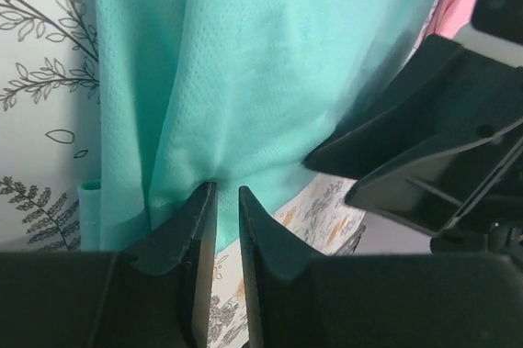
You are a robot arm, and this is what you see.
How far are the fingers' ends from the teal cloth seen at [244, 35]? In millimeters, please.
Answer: Around 66 mm, I'd say.
